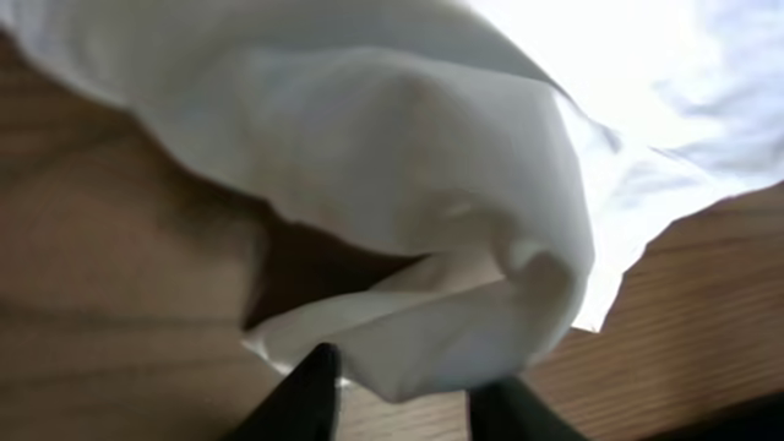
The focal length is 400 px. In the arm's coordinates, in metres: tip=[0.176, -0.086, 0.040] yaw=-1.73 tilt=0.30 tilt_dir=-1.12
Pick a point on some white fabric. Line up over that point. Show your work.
White fabric: pixel (369, 110)
Where the gripper would land: (356, 274)
Offset right in the picture: about 0.004 m
Offset up in the picture: about 0.057 m
Picture right, in the arm's axes = (cos(yaw), sin(yaw)) = (cos(-1.73), sin(-1.73)) = (-0.159, -0.987)
Picture up, in the arm's axes = (-sin(yaw), cos(yaw)) = (0.987, -0.159)
Move = offset right * picture right + offset up * picture up = 0.004 * (-0.159, -0.987) + 0.057 * (0.987, -0.159) = (0.056, -0.013) m
New position = tip + move = (0.176, -0.086) + (0.056, -0.013) = (0.232, -0.099) m
Distance to move = sqrt(0.056^2 + (-0.013)^2) = 0.057 m
Lined up to begin with (within 0.02 m)? 0.057 >= 0.02, so no
